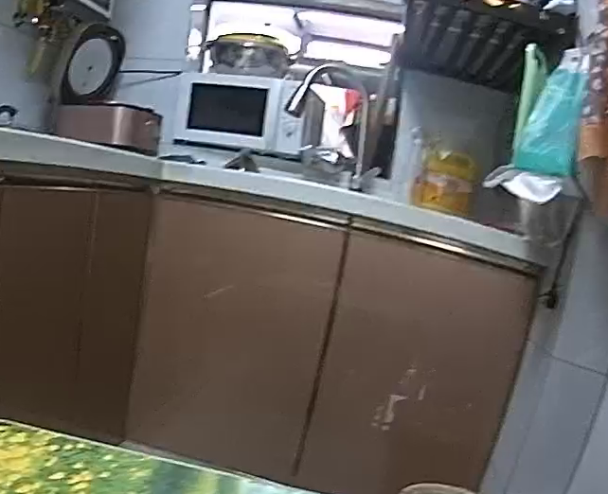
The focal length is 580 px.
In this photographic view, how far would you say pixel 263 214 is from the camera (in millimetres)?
1305

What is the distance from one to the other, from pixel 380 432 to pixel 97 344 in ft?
2.192

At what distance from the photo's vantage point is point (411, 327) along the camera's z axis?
127.7 centimetres

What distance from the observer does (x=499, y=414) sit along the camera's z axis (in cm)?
126.1

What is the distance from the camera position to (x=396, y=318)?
1.279 meters

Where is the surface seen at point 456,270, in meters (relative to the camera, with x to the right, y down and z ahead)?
(0.338, 0.036, 1.258)

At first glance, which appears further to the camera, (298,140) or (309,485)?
(298,140)

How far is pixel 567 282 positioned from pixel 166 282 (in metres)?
0.889

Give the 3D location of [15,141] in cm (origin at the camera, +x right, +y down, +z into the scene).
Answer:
(-38.4, -16.4, 73.5)

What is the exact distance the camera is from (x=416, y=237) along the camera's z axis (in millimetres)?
1266

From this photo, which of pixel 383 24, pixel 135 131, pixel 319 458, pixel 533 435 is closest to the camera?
pixel 533 435

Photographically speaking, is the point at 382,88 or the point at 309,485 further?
the point at 382,88

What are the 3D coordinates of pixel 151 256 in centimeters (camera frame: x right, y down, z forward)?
(-35.6, 2.0, 133.7)

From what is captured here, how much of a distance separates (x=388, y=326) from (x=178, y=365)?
0.506 meters

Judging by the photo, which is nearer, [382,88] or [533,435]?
[533,435]

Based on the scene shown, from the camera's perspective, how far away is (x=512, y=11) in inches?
47.01

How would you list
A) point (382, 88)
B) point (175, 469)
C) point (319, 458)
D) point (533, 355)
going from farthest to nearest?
point (382, 88) → point (319, 458) → point (533, 355) → point (175, 469)

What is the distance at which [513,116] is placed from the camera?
5.749 ft

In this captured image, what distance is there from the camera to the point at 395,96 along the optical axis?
1789 millimetres

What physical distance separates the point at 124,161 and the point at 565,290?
2.937 ft

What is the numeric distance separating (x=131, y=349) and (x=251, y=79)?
96.4 cm

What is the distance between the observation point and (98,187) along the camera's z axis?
1.034 m

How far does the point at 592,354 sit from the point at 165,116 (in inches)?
56.84
